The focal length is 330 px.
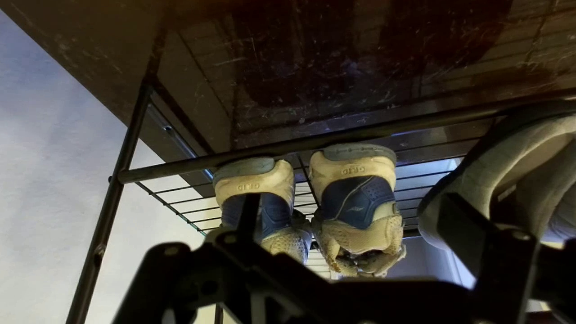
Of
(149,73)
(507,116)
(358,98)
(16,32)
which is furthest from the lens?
(16,32)

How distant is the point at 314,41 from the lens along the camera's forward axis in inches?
15.24

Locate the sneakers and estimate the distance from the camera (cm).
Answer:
(473, 180), 31.3 cm

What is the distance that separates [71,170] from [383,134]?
649 mm

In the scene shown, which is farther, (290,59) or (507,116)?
(290,59)

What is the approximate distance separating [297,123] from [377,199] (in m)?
0.256

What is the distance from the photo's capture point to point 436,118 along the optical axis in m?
0.293

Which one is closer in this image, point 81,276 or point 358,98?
point 81,276

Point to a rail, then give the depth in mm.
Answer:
(351, 134), 306 mm

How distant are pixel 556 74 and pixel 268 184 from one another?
424mm

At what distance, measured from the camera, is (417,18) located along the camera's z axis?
1.205ft

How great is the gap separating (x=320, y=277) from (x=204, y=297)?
0.048 m

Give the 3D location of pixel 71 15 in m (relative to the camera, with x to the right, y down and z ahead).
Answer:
(-0.231, -0.157, 0.350)

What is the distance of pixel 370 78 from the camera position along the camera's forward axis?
1.432 ft

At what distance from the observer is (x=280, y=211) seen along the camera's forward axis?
0.313 meters

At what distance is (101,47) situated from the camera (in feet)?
1.264

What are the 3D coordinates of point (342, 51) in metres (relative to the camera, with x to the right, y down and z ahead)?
(0.064, -0.136, 0.401)

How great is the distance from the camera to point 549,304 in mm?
116

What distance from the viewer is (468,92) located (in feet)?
1.526
